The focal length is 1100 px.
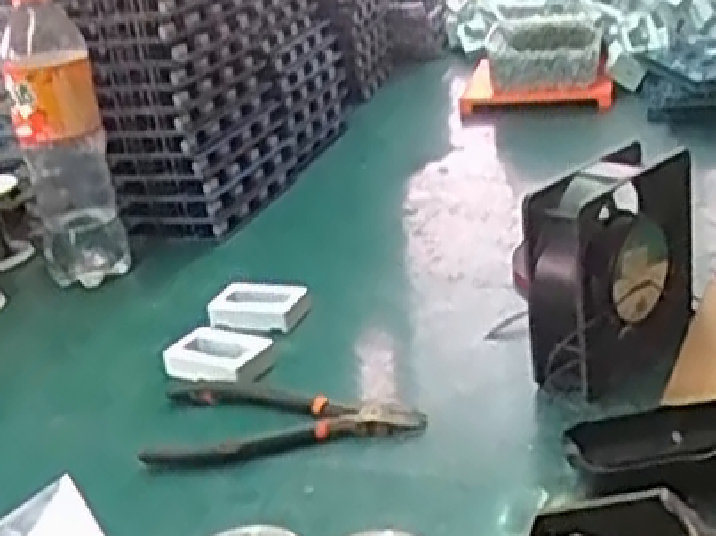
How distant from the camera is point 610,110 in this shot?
3.832 ft

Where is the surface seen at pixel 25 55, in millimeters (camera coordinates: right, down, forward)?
(-241, -155, 817)

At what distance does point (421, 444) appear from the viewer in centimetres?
60.6

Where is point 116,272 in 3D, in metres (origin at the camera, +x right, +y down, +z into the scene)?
(-0.188, 0.003, 0.877)

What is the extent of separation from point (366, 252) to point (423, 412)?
268 millimetres

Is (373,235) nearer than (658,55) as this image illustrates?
Yes

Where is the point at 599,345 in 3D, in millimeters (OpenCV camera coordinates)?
(138, 44, 624)

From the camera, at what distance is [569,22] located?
1200 mm

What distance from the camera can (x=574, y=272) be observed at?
605 millimetres

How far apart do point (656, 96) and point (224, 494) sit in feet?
2.437

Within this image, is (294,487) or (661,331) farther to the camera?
(661,331)

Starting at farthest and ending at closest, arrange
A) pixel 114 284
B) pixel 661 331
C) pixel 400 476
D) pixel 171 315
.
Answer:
1. pixel 114 284
2. pixel 171 315
3. pixel 661 331
4. pixel 400 476

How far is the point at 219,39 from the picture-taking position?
0.957 meters

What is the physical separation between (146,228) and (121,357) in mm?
222

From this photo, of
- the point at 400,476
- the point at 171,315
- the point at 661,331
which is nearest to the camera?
the point at 400,476

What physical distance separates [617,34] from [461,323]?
25.16 inches

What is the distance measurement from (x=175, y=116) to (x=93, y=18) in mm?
108

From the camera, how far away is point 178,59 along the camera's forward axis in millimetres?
892

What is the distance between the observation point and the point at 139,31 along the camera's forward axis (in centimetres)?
89.1

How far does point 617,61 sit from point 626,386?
2.289ft

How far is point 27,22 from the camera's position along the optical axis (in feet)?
2.674

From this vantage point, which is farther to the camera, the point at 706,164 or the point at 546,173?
the point at 546,173

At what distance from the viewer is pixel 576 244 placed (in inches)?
23.56
